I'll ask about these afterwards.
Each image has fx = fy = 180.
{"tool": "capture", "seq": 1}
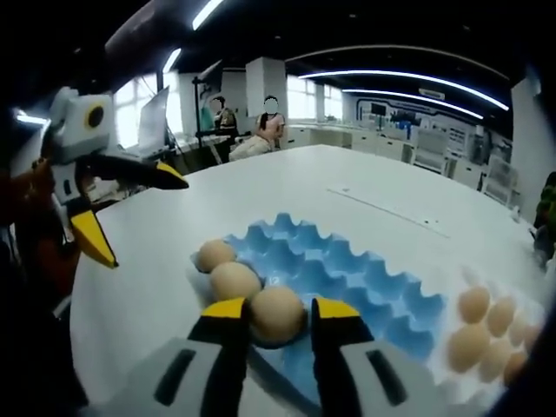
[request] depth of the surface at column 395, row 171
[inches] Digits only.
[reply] 22.9
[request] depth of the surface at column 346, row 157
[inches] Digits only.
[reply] 29.6
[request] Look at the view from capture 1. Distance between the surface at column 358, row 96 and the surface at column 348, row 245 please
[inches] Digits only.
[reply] 304.8
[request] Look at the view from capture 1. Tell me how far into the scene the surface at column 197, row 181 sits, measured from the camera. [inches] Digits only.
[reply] 20.1
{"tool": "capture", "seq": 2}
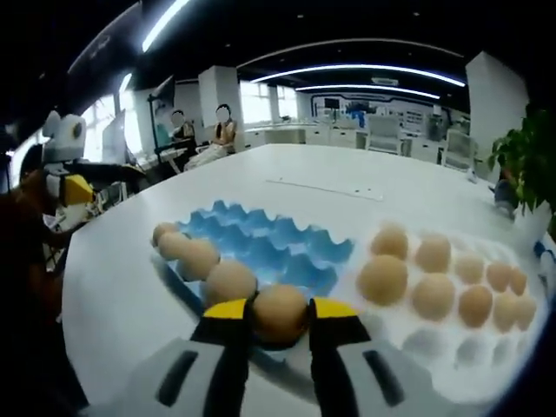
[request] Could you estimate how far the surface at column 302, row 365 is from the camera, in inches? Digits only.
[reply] 3.4
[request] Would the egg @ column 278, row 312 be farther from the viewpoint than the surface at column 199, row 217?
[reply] no
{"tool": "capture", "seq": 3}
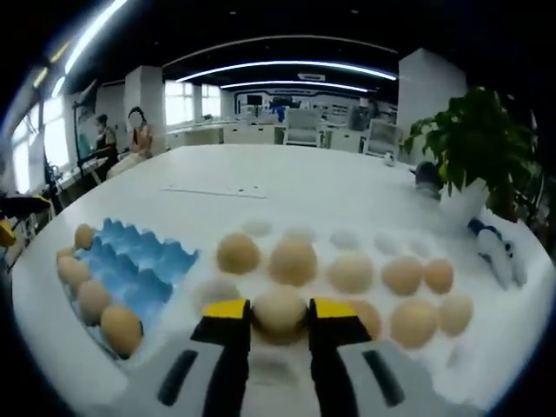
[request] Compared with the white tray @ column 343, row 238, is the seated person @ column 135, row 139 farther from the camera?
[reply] yes
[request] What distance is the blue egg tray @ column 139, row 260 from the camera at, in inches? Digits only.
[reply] 6.0
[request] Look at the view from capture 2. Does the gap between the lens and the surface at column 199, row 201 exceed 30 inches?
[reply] no
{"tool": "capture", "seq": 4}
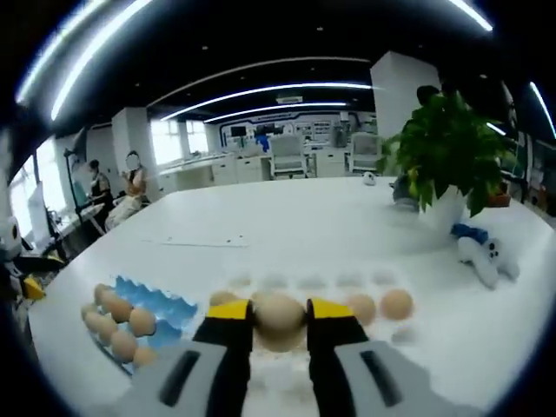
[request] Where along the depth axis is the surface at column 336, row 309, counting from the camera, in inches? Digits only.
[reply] 3.5
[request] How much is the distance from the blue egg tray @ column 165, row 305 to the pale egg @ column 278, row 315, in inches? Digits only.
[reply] 8.9
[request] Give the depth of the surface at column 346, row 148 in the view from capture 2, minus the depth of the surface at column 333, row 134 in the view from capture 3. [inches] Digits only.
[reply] -52.9
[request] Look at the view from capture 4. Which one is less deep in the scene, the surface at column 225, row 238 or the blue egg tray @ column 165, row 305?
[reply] blue egg tray @ column 165, row 305
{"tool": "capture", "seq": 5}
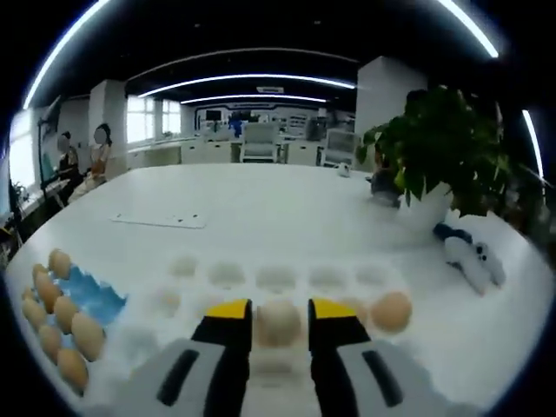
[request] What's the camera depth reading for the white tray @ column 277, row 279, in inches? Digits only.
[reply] 7.7
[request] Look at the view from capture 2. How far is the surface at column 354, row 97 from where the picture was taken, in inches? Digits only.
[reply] 221.1
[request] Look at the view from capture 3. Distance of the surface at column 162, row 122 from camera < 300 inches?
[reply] yes
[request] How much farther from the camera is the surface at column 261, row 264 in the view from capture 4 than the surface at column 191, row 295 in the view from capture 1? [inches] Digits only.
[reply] 6.4
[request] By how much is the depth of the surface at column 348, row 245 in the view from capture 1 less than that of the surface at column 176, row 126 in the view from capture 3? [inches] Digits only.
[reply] 169.2
